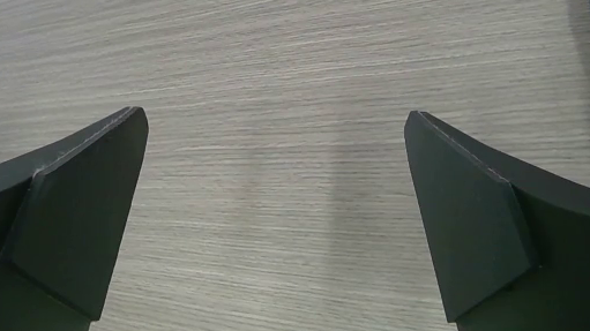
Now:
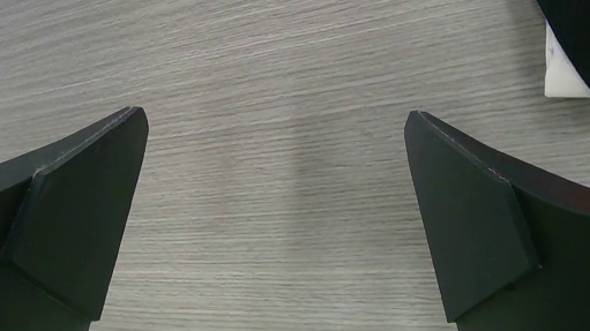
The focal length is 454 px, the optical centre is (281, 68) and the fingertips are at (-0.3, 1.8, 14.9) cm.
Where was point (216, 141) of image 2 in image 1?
[281, 157]
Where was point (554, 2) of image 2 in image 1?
out of view
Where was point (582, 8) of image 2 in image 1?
out of view
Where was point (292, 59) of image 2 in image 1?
[361, 87]
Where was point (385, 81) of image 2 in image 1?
[451, 117]
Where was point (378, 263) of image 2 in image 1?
[430, 292]
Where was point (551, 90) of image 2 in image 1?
out of view
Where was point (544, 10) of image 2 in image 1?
out of view
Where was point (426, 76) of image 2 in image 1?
[492, 117]
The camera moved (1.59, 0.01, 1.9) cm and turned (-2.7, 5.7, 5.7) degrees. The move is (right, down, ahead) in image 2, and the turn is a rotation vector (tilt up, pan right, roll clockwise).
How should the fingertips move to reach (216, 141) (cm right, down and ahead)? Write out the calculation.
In image 1: (281, 157)
Lens distortion: small
Corrected for the turn = (281, 157) rotated by (2.7, -5.7, -5.7) degrees = (244, 137)
Disparity in x = 244 - 216 = 28 px
Pixels from centre = 244 - 281 = -37 px
Depth = (focal length · move right - pixels from centre · move ahead) / disparity = (454 · 1.59 - (-37) · 1.9) / 28 = (721.86 - (-70.3)) / 28 = 792.16 / 28 = 28.3 cm
Right of the camera = (x - centre x) · depth / focal length = (216 - 281) · 28.3 / 454 = -4.1 cm
Down from the camera = (y - centre y) · depth / focal length = (141 - 68) · 28.3 / 454 = 4.6 cm
Offset = (right, down, depth) - fingertips = (-4.1, 4.6, 28.3) - (-0.3, 1.8, 14.9) = (-3.8, 2.8, 13.4) cm
Between the fingers? no
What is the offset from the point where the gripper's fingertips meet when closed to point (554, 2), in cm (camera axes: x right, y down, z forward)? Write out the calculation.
In image 1: out of view, so can't triangulate
Depth ≈ 19.4 cm
Right of the camera = (x - centre x) · depth / focal length = (554 - 281) · 19.4 / 454 = 11.7 cm
Down from the camera = (y - centre y) · depth / focal length = (2 - 68) · 19.4 / 454 = -2.8 cm
Offset = (right, down, depth) - fingertips = (11.7, -2.8, 19.4) - (-0.3, 1.8, 14.9) = (12.0, -4.6, 4.5) cm
Between the fingers? no
